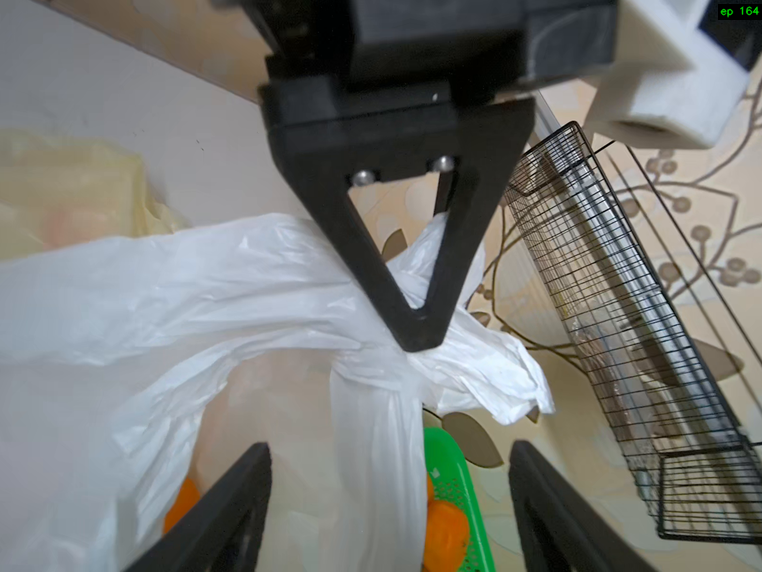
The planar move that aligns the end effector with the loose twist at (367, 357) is 0.8 centimeters to the left and 0.4 centimeters up.
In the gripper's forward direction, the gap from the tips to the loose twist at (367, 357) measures 3.9 centimeters.
